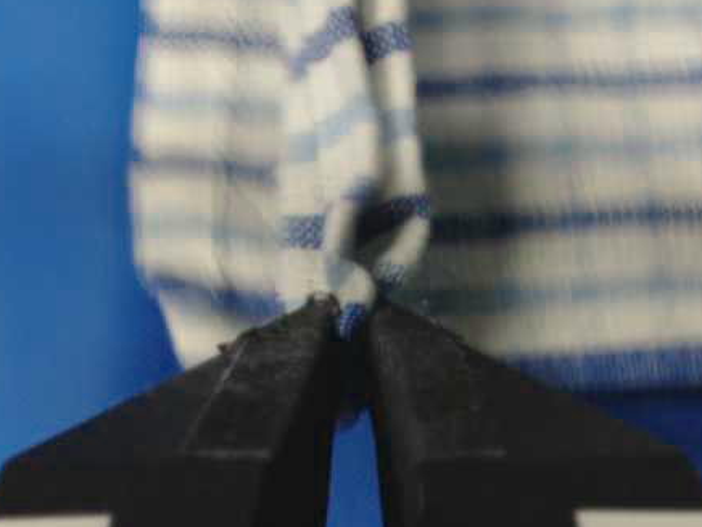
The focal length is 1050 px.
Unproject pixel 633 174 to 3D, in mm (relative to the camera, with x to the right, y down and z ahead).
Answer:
(52, -16, 193)

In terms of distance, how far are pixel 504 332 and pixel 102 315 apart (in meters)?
0.079

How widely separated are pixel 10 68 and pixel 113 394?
0.236 ft

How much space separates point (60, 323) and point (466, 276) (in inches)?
3.19

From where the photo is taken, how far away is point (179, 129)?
0.197m

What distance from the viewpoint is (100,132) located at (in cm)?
21.4

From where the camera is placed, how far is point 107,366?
206mm

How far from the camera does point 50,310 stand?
8.26 inches

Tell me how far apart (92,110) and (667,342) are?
122mm

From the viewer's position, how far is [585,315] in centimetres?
19.1

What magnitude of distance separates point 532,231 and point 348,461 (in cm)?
5.5

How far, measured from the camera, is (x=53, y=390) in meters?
0.207

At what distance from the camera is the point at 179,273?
194mm

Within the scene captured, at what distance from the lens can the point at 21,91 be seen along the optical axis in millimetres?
218

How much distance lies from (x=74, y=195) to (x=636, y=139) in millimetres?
111

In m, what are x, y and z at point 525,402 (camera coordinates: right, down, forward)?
(0.016, 0.013, 0.098)

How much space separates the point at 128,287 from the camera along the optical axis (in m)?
0.208

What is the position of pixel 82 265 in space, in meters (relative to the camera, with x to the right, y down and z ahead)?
(-0.054, 0.000, 0.210)
